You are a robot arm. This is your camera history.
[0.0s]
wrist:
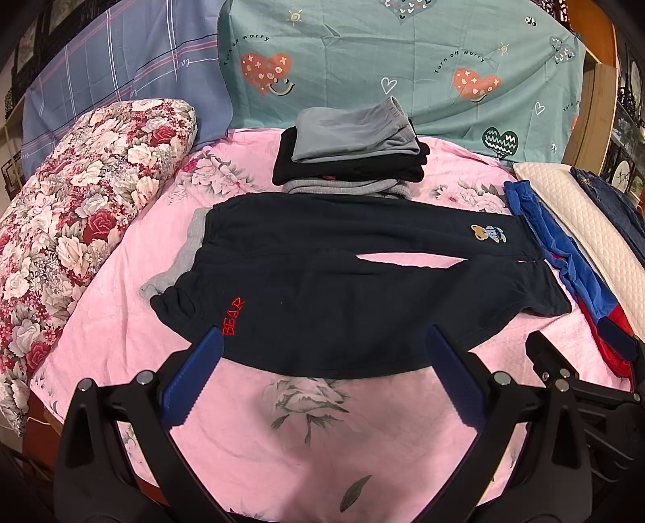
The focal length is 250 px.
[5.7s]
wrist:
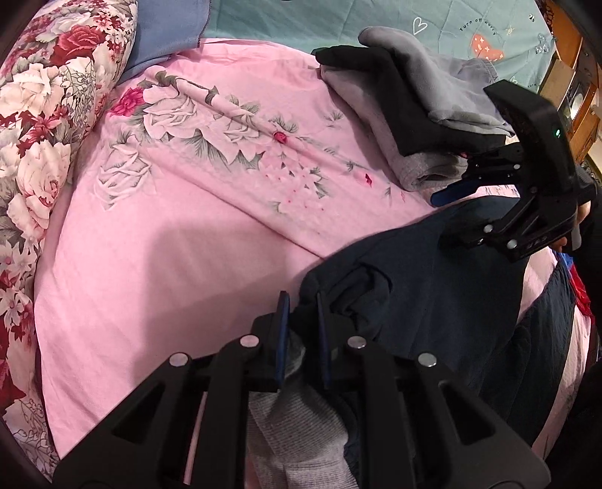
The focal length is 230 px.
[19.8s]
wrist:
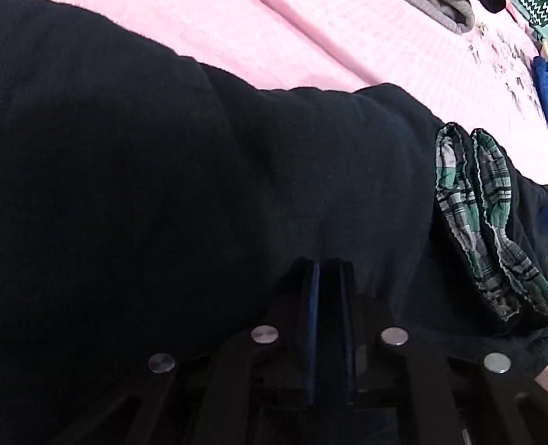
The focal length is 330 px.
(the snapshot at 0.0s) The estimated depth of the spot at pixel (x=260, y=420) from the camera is 186 mm.
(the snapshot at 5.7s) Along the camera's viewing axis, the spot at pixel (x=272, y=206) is 169 mm out.
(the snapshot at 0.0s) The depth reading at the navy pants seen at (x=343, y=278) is 308 mm.
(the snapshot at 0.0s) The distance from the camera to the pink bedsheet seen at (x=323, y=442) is 172 mm.
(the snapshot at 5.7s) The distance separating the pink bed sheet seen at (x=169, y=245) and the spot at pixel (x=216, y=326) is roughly 61 mm.
